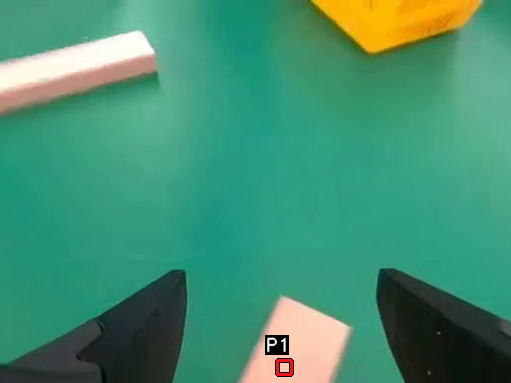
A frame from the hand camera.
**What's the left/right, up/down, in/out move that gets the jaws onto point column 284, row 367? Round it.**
0 inches right, then 2 inches down, then 1 inch forward.

